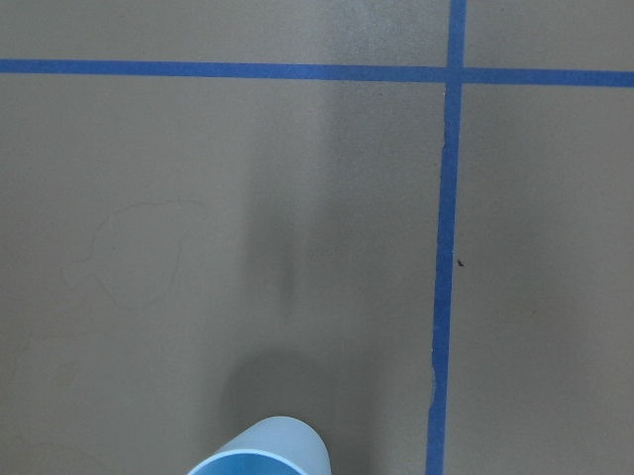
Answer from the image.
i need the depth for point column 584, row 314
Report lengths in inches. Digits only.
10.6
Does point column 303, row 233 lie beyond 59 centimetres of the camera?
No
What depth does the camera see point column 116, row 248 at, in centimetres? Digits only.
30.1
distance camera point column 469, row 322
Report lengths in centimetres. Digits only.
27.5
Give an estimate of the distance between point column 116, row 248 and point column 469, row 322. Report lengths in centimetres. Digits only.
22.9
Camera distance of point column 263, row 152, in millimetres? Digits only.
297
